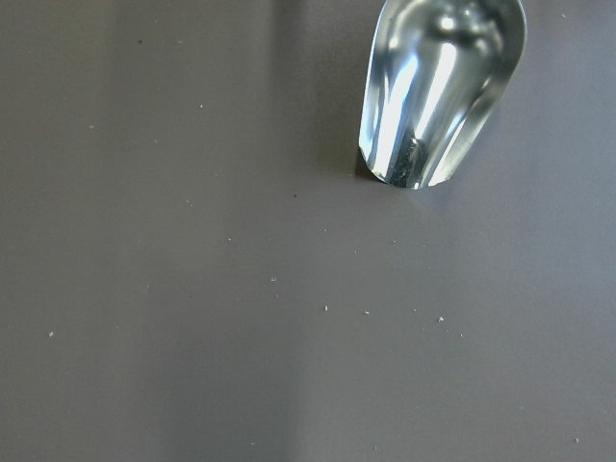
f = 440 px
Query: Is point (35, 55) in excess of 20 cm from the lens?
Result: yep
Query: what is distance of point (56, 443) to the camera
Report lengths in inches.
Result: Around 11.7 in.
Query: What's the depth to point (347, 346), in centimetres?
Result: Around 29.9 cm.
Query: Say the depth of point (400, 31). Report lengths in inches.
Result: 11.5 in from the camera.
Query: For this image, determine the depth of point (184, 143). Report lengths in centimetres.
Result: Close to 31.8 cm.
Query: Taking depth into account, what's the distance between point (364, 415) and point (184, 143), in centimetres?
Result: Roughly 22.4 cm in a straight line.
